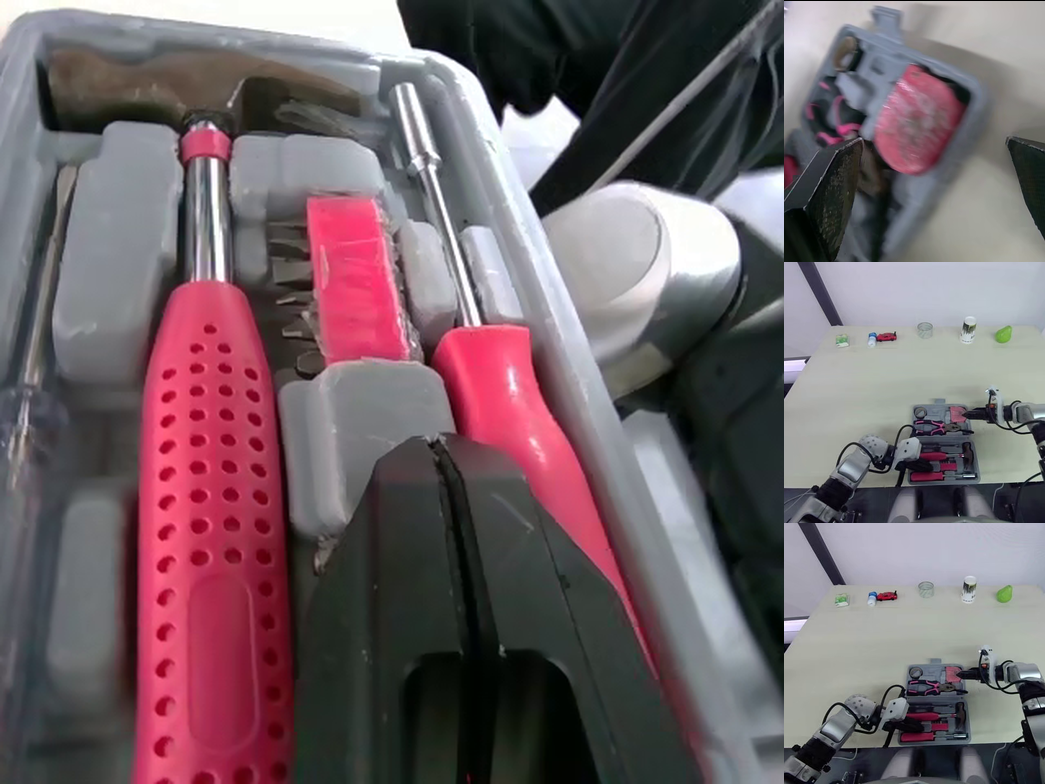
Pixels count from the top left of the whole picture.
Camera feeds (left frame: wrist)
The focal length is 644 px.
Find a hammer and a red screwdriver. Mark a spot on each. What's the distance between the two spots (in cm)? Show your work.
Hammer: at (213, 541), depth ≈ 9.4 cm
Red screwdriver: at (512, 394), depth ≈ 11.5 cm
Offset across the image ≈ 5.3 cm
Depth offset = 11.5 - 9.4 = 2.1 cm
Total distance = √(offset across the image² + depth offset²) = √(5.3² + 2.1²) = 5.7 cm
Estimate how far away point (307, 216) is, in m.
0.14
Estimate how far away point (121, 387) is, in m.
0.11
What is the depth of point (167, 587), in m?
0.09
